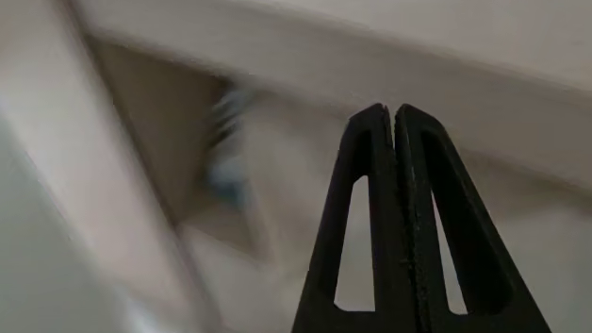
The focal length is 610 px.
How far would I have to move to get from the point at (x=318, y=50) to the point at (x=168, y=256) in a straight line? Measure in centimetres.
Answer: roughly 64.5 centimetres
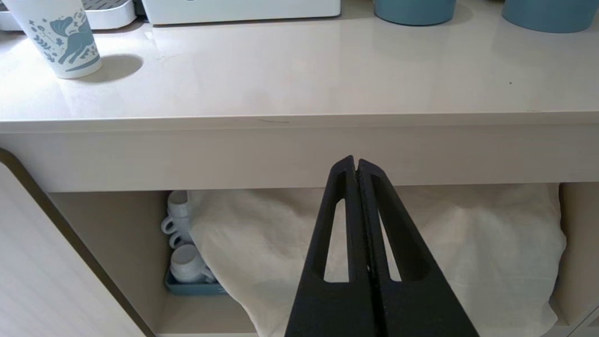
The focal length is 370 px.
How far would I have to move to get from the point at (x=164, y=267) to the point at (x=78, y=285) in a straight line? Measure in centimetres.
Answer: roughly 20.1 centimetres
